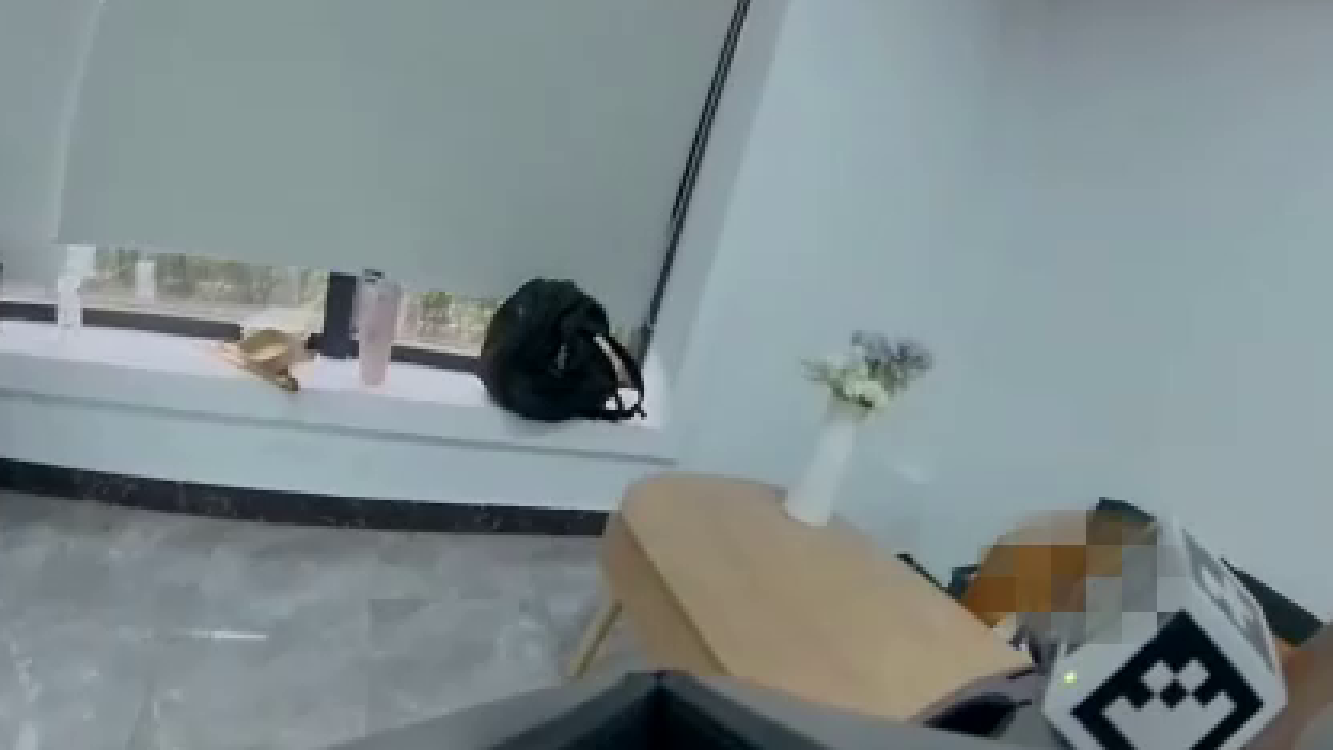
Can you estimate how wide the black bag at pixel (559, 354) actually is?
[A] 102.6 inches
[B] 28.1 inches
[C] 14.7 inches
[D] 53.7 inches
C

